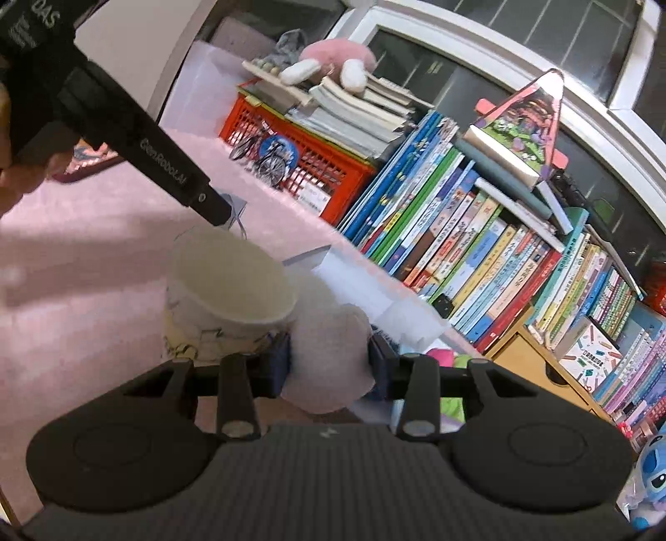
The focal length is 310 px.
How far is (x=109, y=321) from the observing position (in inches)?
7.02

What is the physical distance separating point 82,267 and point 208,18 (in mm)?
556

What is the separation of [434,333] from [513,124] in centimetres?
46.2

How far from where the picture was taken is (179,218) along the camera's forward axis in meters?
0.328

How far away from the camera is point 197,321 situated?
137 millimetres

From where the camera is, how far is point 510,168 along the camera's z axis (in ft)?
1.534

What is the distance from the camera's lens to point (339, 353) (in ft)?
0.390

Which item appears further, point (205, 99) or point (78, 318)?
point (205, 99)

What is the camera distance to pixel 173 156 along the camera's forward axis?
0.347ft

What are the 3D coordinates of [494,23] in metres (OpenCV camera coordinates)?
(0.481, -0.702, 0.599)

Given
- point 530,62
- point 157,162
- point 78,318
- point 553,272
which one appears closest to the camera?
point 157,162

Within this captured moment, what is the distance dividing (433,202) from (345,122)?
215 millimetres

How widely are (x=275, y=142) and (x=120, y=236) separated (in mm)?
414

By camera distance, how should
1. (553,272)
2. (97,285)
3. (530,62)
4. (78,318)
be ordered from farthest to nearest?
(530,62), (553,272), (97,285), (78,318)

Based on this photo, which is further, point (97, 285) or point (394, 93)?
point (394, 93)

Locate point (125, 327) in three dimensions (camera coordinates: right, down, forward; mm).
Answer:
(-146, 45, 185)

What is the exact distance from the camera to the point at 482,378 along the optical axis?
74 millimetres

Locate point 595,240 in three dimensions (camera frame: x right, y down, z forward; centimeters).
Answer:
(50.9, -4.7, 42.9)

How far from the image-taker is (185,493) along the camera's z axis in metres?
0.037

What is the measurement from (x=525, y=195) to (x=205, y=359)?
1.735 ft

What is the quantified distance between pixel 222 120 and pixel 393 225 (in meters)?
0.463

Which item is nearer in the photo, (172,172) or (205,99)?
(172,172)

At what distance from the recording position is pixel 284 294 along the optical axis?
171 millimetres
